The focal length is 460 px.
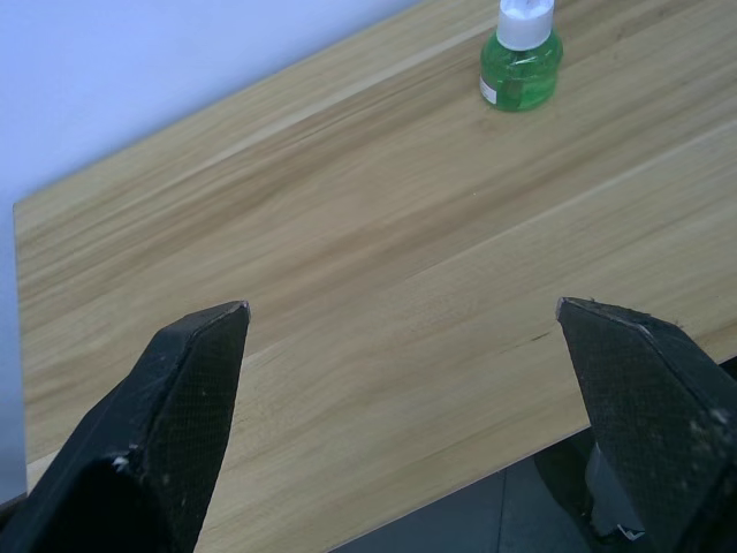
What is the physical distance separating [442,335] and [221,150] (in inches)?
8.30

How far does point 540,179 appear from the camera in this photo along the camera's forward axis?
258 millimetres

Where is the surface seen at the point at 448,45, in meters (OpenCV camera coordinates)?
(0.057, -0.161, 0.319)

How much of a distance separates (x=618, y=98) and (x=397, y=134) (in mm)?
133

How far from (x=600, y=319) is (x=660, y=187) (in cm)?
20.0

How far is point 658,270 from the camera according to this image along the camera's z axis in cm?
22.4

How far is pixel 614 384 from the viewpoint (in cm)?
8.0

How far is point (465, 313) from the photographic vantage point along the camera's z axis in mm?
236

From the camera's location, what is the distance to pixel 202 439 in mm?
72

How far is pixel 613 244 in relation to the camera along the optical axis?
23.4 centimetres

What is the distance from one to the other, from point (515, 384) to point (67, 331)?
11.03 inches

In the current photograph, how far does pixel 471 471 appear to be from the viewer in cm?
20.9

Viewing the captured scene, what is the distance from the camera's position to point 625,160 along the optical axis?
0.250 m

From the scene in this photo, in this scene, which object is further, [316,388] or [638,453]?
[316,388]

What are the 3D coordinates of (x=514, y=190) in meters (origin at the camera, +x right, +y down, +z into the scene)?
(0.084, -0.048, 0.259)
